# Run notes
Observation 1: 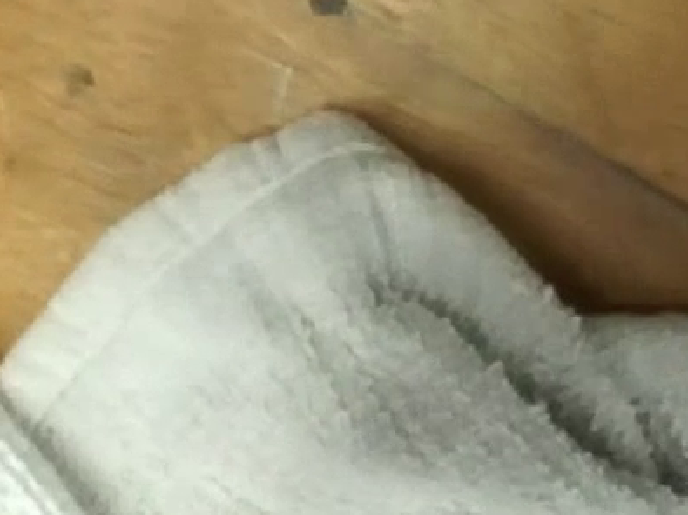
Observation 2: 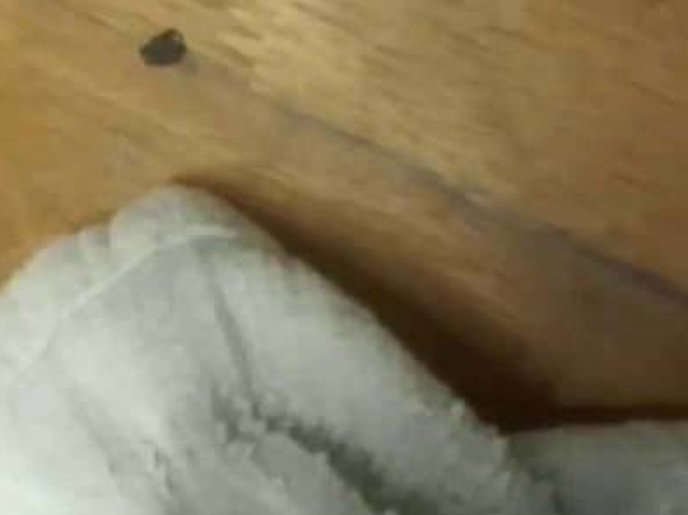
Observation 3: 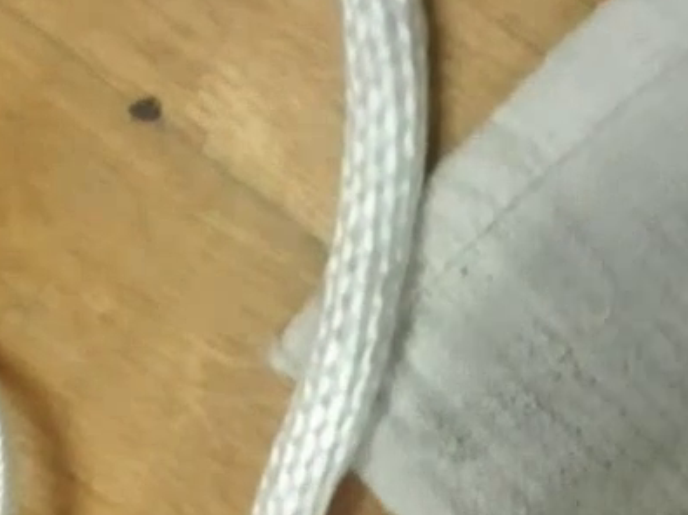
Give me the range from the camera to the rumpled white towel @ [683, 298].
0.214 meters
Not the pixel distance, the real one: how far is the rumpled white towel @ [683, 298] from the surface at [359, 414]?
0.057 meters
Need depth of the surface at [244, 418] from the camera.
0.234 meters
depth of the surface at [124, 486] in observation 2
0.167 meters
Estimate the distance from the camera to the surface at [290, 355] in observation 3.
0.230 meters
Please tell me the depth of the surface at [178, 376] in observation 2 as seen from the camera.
0.164 meters
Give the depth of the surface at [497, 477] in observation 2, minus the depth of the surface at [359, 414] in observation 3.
-0.064 meters
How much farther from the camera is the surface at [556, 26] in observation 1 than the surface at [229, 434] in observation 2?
0.053 meters
